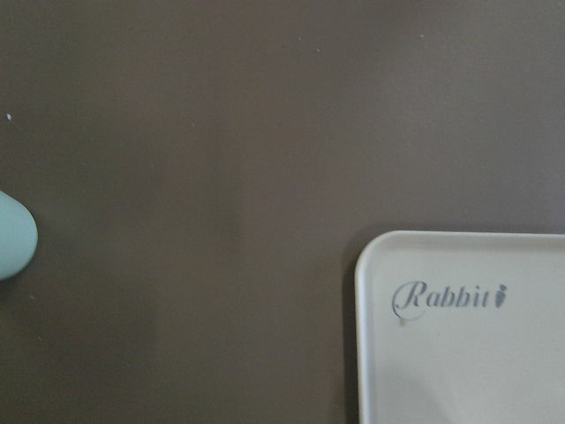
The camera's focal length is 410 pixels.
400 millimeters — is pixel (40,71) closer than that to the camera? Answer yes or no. Yes
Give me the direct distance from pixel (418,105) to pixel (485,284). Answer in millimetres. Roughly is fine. 146
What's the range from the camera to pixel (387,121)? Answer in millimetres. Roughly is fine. 321
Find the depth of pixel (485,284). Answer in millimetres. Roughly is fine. 305
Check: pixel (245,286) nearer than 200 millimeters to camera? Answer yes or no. No
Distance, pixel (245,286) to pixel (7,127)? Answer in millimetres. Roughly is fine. 211
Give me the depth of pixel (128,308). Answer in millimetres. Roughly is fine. 288
